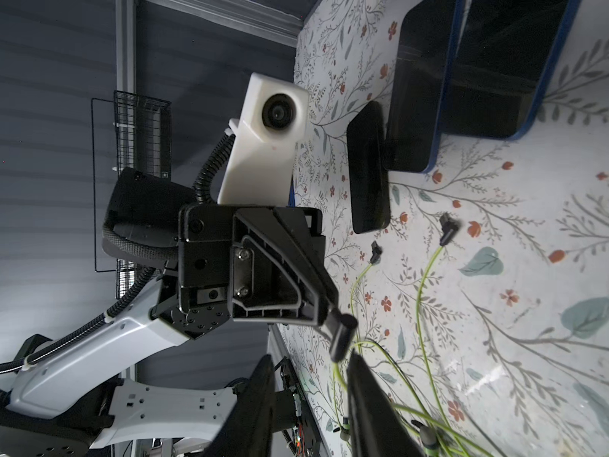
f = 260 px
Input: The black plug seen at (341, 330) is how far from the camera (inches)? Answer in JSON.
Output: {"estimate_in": 3.8}
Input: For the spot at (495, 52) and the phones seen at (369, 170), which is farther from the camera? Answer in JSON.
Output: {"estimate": "phones seen at (369, 170)"}
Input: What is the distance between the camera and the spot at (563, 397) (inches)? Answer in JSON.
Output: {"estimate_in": 5.5}
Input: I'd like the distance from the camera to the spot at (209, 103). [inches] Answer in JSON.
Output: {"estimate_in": 25.7}
